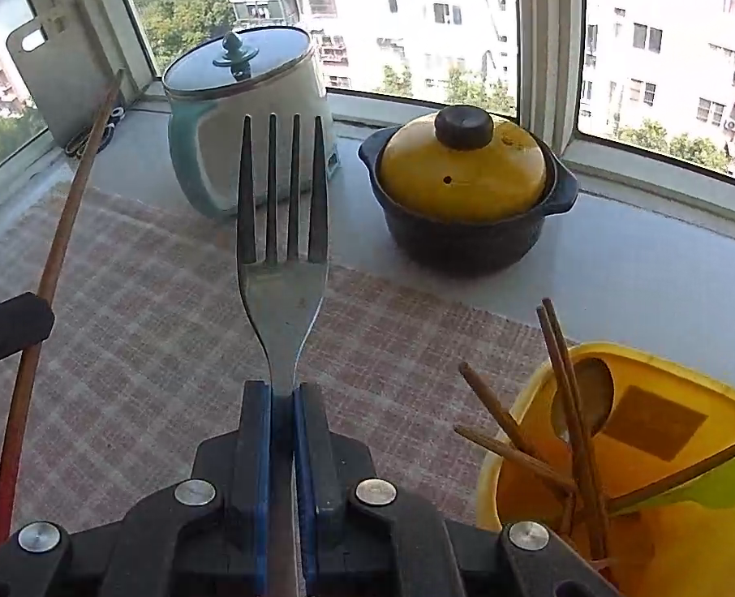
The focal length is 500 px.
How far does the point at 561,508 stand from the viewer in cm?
23.6

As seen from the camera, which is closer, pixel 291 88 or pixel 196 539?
pixel 196 539

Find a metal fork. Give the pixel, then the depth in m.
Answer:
[284, 292], 0.132 m

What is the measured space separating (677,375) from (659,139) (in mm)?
378

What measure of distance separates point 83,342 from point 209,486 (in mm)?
429

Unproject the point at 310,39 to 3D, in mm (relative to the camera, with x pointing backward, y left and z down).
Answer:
(-469, 51, -269)

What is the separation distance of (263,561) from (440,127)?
0.372m

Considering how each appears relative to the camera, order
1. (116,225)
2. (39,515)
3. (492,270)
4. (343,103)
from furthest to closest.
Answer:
(343,103) → (116,225) → (492,270) → (39,515)

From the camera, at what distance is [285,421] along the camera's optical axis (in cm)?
11.5

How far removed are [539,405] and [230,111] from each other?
0.371 metres

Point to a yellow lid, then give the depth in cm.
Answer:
(464, 187), 37.5 cm

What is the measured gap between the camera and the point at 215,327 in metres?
0.426

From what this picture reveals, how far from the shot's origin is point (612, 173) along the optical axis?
0.489 metres

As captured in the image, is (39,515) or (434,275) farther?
(434,275)

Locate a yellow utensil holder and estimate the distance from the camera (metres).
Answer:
(675, 414), 0.217 metres

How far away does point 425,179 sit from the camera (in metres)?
0.387

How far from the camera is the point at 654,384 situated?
215 mm

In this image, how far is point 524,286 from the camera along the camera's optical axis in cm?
42.2

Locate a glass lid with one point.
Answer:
(268,57)

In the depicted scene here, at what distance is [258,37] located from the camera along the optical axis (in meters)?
0.498

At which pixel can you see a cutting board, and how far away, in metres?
(62, 82), 0.652 metres

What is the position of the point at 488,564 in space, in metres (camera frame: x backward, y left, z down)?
(-0.071, -0.021, 0.042)
